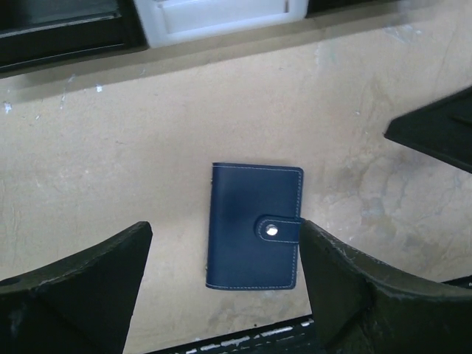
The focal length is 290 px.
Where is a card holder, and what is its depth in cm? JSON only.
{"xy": [256, 198], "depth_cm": 23.4}
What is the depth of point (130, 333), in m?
0.248
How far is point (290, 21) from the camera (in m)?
0.219
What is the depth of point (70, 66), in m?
0.228
